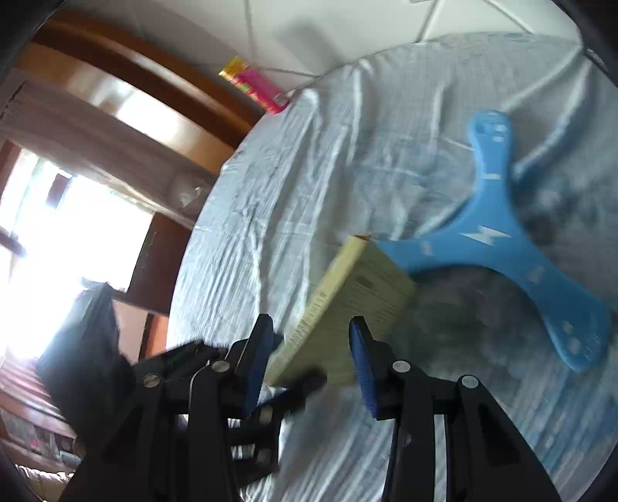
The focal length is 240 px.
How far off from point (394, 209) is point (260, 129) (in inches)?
21.38

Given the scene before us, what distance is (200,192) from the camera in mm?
1198

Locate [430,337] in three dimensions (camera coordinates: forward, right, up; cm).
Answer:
(16.5, 9.7, -6.1)

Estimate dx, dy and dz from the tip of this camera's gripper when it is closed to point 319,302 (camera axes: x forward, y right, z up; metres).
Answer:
(0.005, 0.005, 0.013)

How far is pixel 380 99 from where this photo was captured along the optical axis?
0.31 meters

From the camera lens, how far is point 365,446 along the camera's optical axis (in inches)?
6.23

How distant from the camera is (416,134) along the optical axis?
24.0 centimetres

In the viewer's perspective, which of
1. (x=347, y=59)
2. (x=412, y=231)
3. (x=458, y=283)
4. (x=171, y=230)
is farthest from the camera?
(x=171, y=230)

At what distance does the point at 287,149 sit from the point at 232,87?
0.45 m

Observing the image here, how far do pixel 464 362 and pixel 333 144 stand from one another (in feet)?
1.10

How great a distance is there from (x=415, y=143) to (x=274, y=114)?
19.45 inches

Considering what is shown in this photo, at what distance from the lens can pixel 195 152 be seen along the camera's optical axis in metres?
0.87

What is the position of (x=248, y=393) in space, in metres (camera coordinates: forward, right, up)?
(0.072, -0.021, -0.046)

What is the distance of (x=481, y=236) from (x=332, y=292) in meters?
0.13

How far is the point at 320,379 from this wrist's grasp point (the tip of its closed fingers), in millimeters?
43

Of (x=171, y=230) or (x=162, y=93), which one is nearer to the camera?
(x=162, y=93)

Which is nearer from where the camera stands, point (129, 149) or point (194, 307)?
point (194, 307)

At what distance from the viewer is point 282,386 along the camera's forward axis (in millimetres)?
133

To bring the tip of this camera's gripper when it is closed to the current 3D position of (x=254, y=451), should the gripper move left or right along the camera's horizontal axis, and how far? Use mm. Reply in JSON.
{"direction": "left", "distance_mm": 28}

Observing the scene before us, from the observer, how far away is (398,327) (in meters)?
0.19

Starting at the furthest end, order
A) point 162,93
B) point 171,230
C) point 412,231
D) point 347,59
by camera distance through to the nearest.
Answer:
point 171,230 > point 162,93 > point 347,59 > point 412,231

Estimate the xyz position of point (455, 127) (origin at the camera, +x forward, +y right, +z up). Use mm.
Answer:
(204, 170, 154)

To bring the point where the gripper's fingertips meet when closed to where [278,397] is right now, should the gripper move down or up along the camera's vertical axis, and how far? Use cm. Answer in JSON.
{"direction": "down", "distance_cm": 4.5}

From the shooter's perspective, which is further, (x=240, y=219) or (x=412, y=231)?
(x=240, y=219)

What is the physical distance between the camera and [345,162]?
30.5 cm

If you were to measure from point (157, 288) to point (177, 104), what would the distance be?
1.27 metres

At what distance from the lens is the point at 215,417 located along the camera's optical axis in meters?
0.05
